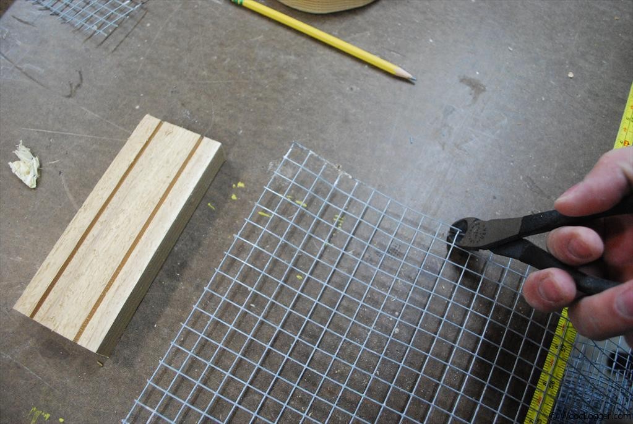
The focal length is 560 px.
<question>depth of the wire cutter black handle located at 551,261
Measure in cm. Round it. Just the number.</question>
<answer>34</answer>
<question>depth of the wooden block located at 121,234
Measure in cm. Round it. Just the number.</question>
<answer>40</answer>
<question>depth of pixel 557,34
Measure in cm. Round it. Just the number.</question>
<answer>48</answer>
<question>depth of pixel 6,131
Measure in cm. Round it. Just the number.</question>
<answer>46</answer>
<question>depth of pixel 377,52
Measure in cm. Round it. Just the number.</question>
<answer>48</answer>
<question>depth of pixel 154,296
Measure in cm. Round it. Just the number.</question>
<answer>41</answer>
<question>Find the real distance, not the image one, between the wire cutter black handle located at 551,261 and pixel 377,52. Measure in cm. Round it. Just the number.</question>
<answer>23</answer>
